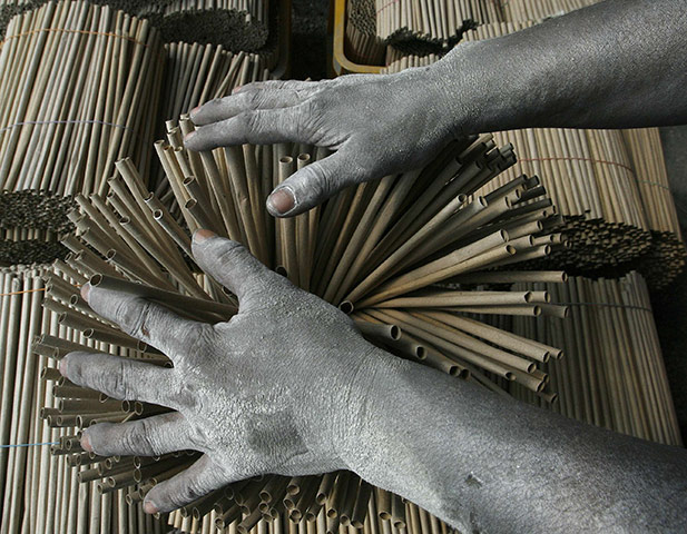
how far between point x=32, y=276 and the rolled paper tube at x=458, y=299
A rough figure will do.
It comes to 14 inches.
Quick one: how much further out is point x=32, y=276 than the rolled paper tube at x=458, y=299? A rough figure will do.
It's 8 inches deeper.
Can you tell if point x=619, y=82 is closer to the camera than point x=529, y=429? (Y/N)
N.
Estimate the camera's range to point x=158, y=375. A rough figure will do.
The depth is 18 inches.
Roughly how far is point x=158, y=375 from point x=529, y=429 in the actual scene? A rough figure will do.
About 7 inches, straight-line.
